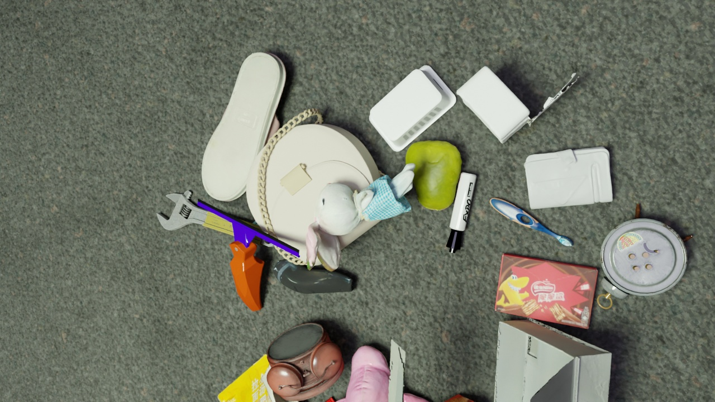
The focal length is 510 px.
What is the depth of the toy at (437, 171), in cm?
79.5
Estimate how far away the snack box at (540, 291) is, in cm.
76.2
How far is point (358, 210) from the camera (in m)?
0.686
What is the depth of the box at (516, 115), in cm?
72.0
